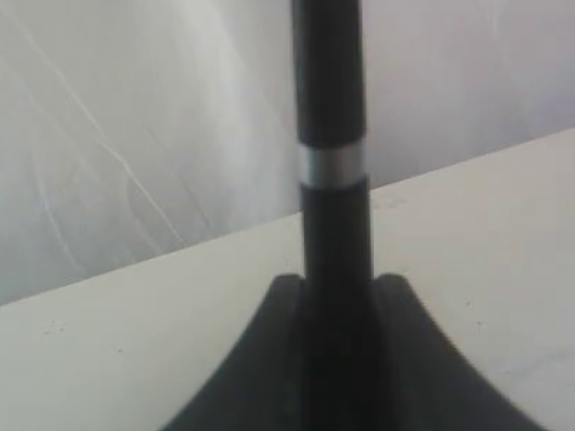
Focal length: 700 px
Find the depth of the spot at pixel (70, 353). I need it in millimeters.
727 mm.
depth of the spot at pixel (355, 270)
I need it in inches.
3.8 in.
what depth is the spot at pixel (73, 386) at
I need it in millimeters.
682 mm.
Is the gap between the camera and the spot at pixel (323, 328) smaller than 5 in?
Yes.
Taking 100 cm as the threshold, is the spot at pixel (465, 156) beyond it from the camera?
No.
